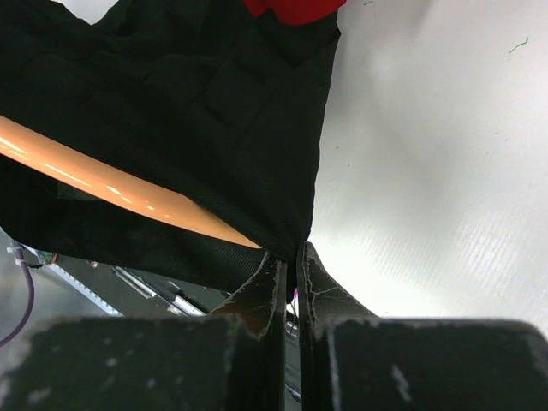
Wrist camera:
<question>Is it the case that the spot at pixel column 345, row 26 is closer to the camera than the spot at pixel column 162, row 353?
[a] No [b] Yes</question>
<answer>a</answer>
<question>Tell me if the spot at pixel column 398, row 380 is beyond 2 centimeters from the camera.
[a] Yes [b] No</question>
<answer>a</answer>
<question>From where this photo was taken, how far away is the spot at pixel column 471, row 207?
[a] 30.7 centimeters [b] 4.4 centimeters [c] 16.1 centimeters [d] 8.4 centimeters</question>
<answer>a</answer>
<question>How far into the scene is the spot at pixel column 479, row 265, counting from the camera?
[a] 18.7 centimeters [b] 30.5 centimeters [c] 7.0 centimeters [d] 11.4 centimeters</question>
<answer>b</answer>
<question>How far does the spot at pixel column 468, row 253 lie from the point of view of this shot?
[a] 12.1 centimeters [b] 19.4 centimeters [c] 7.6 centimeters [d] 30.9 centimeters</question>
<answer>d</answer>
<question>Depth to the spot at pixel column 417, row 169, please.
[a] 22.9 centimeters [b] 32.5 centimeters</question>
<answer>b</answer>
